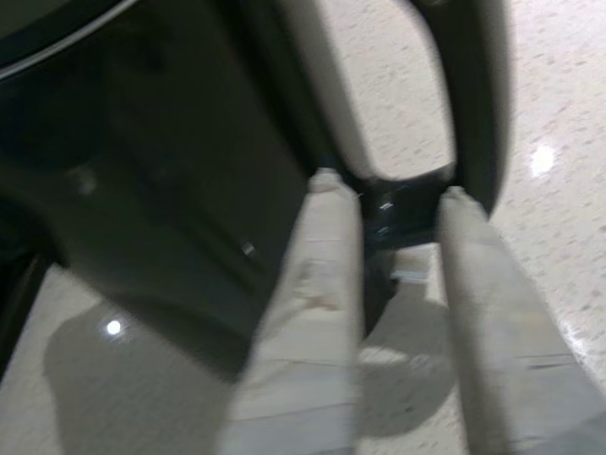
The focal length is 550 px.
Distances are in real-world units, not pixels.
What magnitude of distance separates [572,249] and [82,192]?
0.765ft

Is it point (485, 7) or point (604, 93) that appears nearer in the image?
point (485, 7)

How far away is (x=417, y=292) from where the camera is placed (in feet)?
0.948

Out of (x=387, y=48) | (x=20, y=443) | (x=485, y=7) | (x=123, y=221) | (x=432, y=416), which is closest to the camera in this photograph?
(x=485, y=7)

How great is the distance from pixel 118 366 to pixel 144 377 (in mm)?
19

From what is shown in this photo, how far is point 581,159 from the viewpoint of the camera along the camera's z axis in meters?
0.298

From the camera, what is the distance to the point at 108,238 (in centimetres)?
16.2

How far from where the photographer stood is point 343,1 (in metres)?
0.430

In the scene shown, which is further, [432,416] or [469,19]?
[432,416]

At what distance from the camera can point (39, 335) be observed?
35.0cm

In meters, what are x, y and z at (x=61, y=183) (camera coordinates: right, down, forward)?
(-0.062, -0.011, 0.149)

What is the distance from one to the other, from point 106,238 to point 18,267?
9.44 inches

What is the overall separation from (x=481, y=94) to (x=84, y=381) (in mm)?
277

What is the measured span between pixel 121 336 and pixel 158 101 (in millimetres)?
223

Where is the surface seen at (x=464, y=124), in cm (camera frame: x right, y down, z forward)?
(4.4, -2.7, 14.6)

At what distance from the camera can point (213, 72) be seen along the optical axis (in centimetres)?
14.0

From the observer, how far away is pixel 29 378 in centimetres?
33.6

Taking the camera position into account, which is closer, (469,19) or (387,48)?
(469,19)

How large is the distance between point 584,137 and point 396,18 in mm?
169

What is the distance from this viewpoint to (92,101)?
0.134m

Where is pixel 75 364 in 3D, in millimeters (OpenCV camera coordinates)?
(-131, 80, 329)

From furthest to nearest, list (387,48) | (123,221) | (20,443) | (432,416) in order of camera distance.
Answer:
1. (387,48)
2. (20,443)
3. (432,416)
4. (123,221)

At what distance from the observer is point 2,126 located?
5.25 inches
